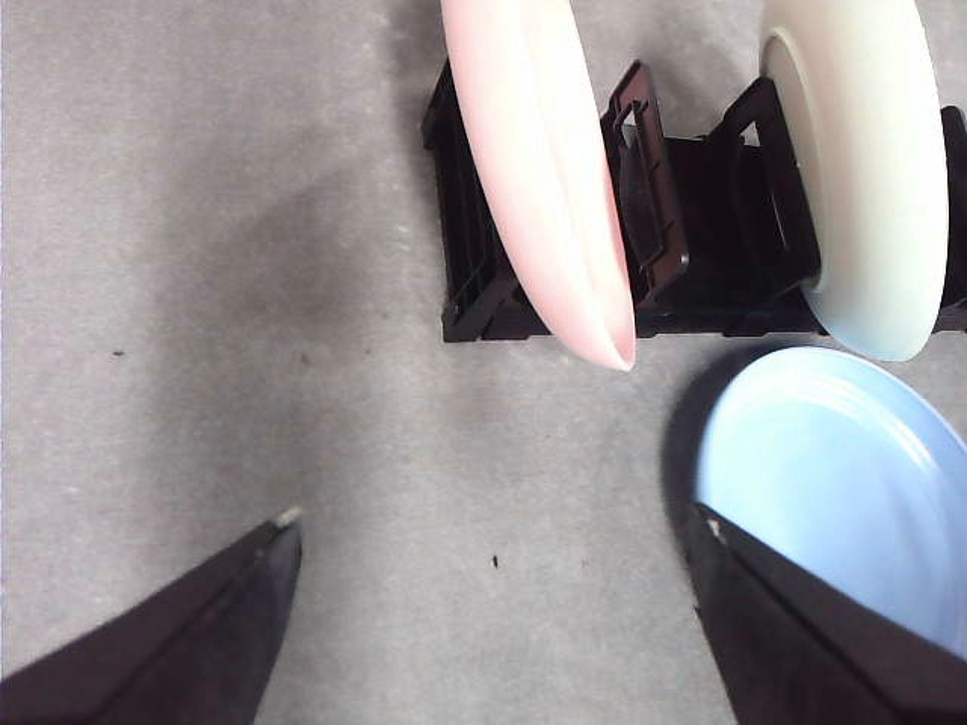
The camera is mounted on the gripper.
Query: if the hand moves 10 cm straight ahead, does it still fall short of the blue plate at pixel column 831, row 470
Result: Yes
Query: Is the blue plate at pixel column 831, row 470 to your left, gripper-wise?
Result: No
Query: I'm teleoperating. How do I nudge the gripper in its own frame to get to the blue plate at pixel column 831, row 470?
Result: Right 18.2 cm, down 11.5 cm and forward 22.6 cm
